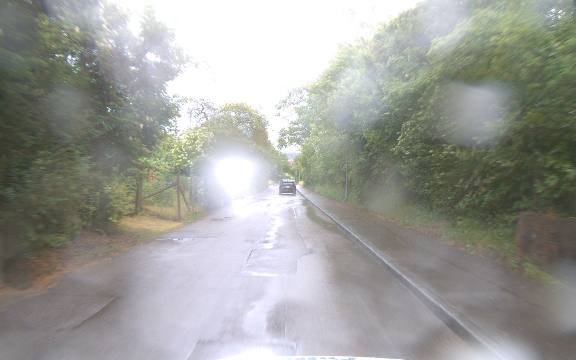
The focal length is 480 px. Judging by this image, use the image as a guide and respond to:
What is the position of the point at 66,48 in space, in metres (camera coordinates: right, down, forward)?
(-3.90, -2.12, 8.35)

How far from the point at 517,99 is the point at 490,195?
5.77ft

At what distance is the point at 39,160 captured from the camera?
6.84 meters

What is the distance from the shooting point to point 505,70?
5843 mm

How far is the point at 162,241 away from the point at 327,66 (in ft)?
40.6

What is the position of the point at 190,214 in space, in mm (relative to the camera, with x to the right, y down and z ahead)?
(-3609, 1248, 17076)

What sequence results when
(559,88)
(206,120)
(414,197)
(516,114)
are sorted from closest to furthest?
(559,88) → (516,114) → (414,197) → (206,120)

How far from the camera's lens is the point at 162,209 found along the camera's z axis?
1591 centimetres

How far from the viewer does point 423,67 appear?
35.7 ft

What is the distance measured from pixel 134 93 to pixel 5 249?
6142mm

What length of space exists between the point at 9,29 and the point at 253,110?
158 ft

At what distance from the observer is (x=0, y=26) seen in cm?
490

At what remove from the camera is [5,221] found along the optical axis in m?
6.64

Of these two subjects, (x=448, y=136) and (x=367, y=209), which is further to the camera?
(x=367, y=209)

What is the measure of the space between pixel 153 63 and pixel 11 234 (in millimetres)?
5692

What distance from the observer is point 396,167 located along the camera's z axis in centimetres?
1536

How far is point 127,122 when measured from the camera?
1101cm

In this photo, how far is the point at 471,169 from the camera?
10.2m

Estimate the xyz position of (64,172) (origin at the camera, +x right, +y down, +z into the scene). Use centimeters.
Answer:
(-344, -7, 729)

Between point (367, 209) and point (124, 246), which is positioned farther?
point (367, 209)

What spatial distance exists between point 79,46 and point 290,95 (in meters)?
24.5

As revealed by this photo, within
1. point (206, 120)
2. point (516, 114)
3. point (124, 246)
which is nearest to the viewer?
point (516, 114)
